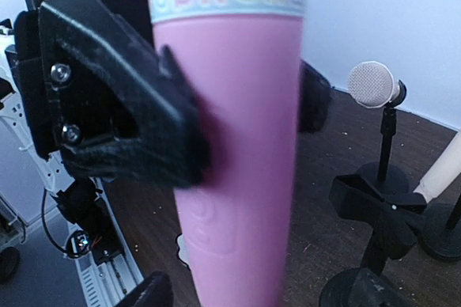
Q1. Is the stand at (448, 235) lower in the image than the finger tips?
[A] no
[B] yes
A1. A

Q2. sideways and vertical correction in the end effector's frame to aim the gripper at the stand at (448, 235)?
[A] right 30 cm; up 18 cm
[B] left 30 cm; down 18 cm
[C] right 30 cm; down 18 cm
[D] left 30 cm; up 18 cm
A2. C

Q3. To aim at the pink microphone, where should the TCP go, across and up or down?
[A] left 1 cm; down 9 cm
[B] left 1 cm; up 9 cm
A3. B

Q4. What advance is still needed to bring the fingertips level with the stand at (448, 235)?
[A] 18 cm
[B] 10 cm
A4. A

